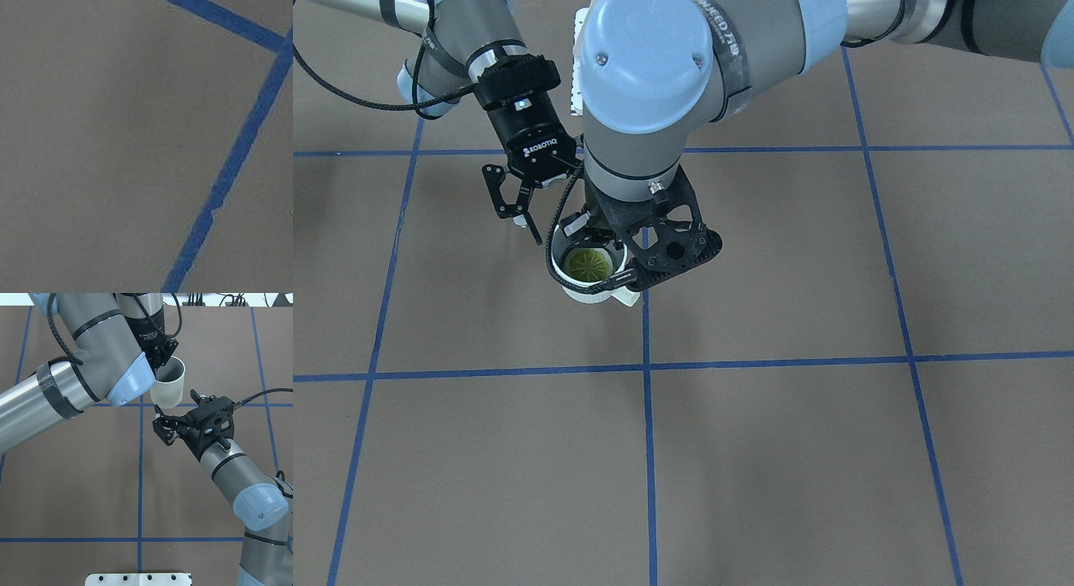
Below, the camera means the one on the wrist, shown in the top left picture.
Could you work out the distance between the point at column 70, row 60 and the point at column 281, row 206 in centimeters? I get 14.3cm.
What's the depth to the point at column 69, row 190 in centimeters? 40.6cm or so.
I need to know: is the point at column 182, row 15 over 62cm from the camera? Yes or no? No
Tell me the distance between the camera and the point at column 281, row 206. Measure in centimeters. I'd estimate 39.1cm.
I want to know how far the point at column 220, row 36 is from the camera. Measure in centimeters. That's 37.3cm.
Say the depth of the point at column 218, row 104. Measure in centimeters. Depth: 38.3cm.
